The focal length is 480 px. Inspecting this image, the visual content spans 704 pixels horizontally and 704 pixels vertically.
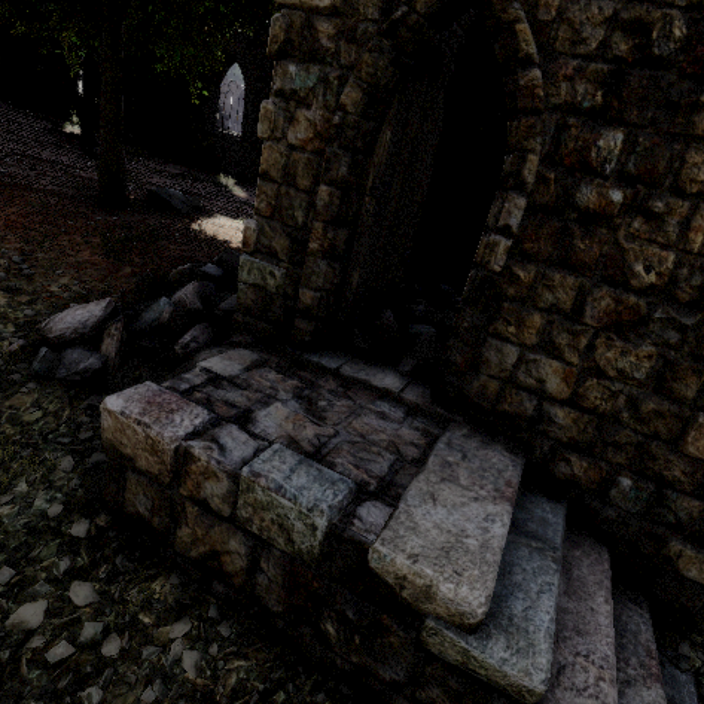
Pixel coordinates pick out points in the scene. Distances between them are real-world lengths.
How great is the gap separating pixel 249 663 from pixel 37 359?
4.31m

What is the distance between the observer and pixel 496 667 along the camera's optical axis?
2990mm

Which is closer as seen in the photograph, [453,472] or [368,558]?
[368,558]

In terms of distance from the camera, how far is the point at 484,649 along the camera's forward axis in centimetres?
302

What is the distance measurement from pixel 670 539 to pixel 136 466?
509 cm

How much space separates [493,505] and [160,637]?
290 centimetres

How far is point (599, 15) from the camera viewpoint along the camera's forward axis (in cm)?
389

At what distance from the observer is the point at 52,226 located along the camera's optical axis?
872 centimetres

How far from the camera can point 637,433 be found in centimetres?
451

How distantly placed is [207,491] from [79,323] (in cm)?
368

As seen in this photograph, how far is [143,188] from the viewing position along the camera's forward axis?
13384mm

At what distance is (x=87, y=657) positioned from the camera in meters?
3.57

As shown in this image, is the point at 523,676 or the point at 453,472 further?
the point at 453,472

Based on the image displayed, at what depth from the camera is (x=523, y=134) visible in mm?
4300

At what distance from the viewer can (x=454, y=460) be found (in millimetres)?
4430

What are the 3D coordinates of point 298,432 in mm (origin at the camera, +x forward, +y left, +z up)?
(4375, 487, -752)

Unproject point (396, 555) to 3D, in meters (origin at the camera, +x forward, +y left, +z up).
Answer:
(3.19, -0.31, -1.39)

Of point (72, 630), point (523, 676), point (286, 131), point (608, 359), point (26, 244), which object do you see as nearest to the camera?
point (523, 676)

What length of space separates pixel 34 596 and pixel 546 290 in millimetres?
5170

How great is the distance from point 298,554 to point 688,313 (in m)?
3.85

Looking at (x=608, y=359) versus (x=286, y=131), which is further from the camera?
(x=286, y=131)

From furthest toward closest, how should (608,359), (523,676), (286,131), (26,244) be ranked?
(26,244) > (286,131) > (608,359) > (523,676)

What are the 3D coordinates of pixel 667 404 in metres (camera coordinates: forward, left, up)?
(4.34, -2.92, -0.49)
